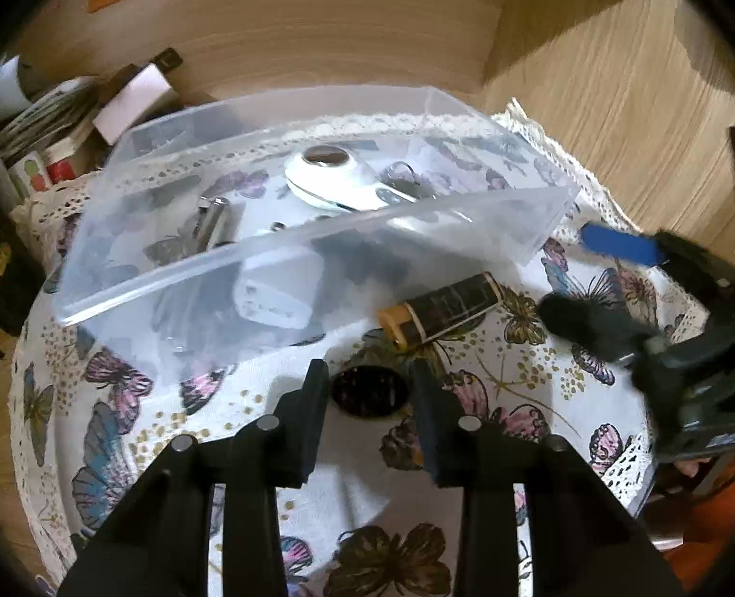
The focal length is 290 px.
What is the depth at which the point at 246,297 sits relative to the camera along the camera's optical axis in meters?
0.09

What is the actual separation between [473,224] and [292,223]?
4.62 inches

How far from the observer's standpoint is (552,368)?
0.487 feet

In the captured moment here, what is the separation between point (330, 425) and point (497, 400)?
0.08 meters

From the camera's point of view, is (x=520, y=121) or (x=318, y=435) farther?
(x=520, y=121)

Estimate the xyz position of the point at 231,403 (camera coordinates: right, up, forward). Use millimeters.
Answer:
(-61, -48, 117)

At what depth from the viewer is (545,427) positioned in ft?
0.41

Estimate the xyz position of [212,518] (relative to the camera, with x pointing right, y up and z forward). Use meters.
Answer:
(-0.065, -0.093, 0.085)

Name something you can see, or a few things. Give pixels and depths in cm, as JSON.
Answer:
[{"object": "bin", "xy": [293, 272], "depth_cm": 9.4}]

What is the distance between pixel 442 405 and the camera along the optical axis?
0.291 ft

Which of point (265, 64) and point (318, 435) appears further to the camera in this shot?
point (265, 64)

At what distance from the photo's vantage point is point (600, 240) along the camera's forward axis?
13.3 centimetres

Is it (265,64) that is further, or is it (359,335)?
(265,64)

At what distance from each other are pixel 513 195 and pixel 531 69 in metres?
0.35

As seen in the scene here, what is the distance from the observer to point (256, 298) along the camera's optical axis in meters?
0.10

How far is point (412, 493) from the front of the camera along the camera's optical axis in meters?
0.10

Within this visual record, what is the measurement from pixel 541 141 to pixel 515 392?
0.34m

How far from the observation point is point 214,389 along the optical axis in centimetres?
11.9
